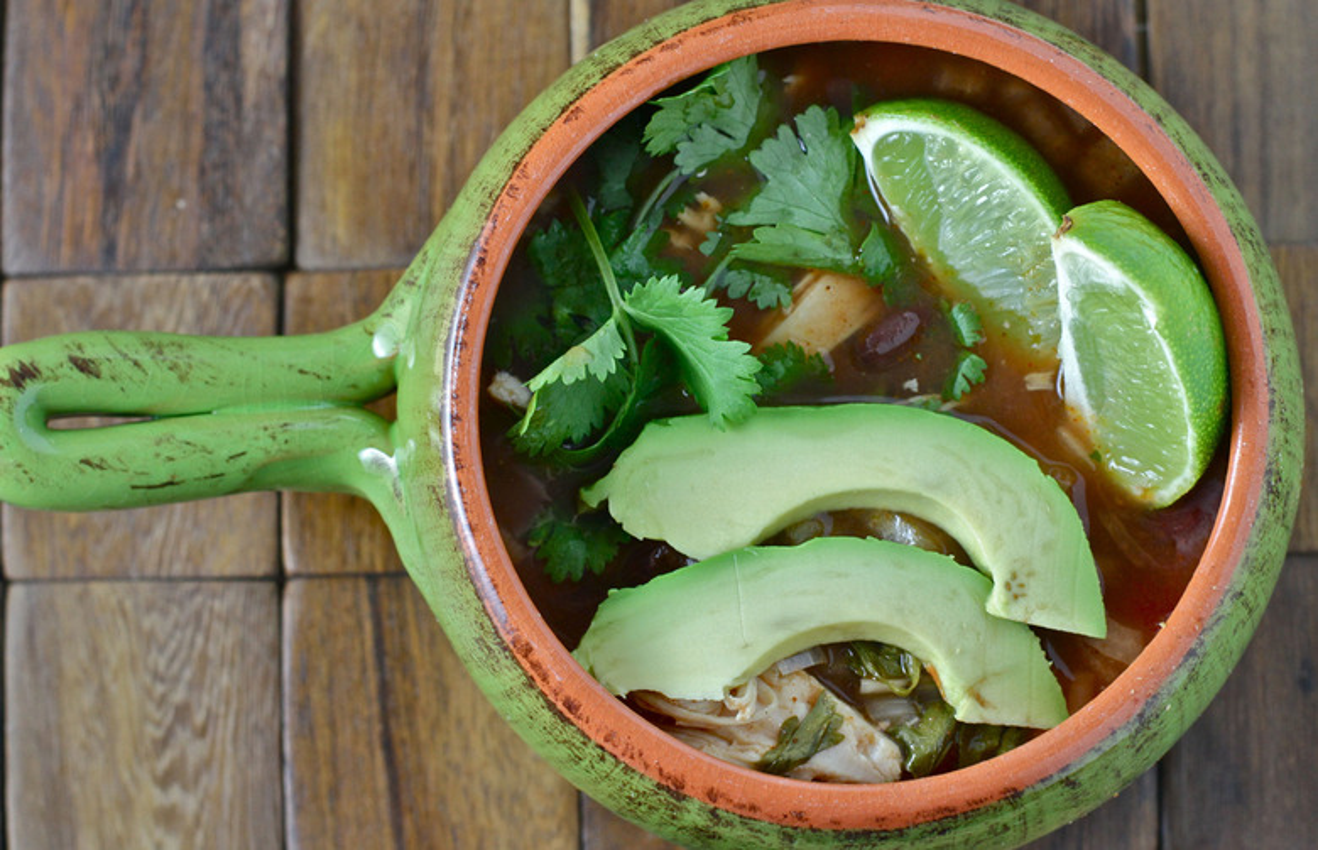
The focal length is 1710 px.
Looking at the avocado slice near (860, 470) and point (1205, 39), what sits nearer the lens is the avocado slice near (860, 470).
The camera is separated from the lime wedge near (1138, 350) by 12.3 inches.
The distance separating the lime wedge near (1138, 350) and the avocado slice near (860, 470) is roughly 2.2 inches.
The cilantro sprig near (622, 359) sits 12.5 inches from the camera.
The vector from point (936, 110) to the cilantro sprig near (622, 359) has a length of 3.0 inches.
In camera coordinates, point (1095, 332) has a depth of 12.4 inches.
Looking through the camera, point (936, 110) is about 12.6 inches away.
The depth of point (1247, 369) is 11.9 inches.
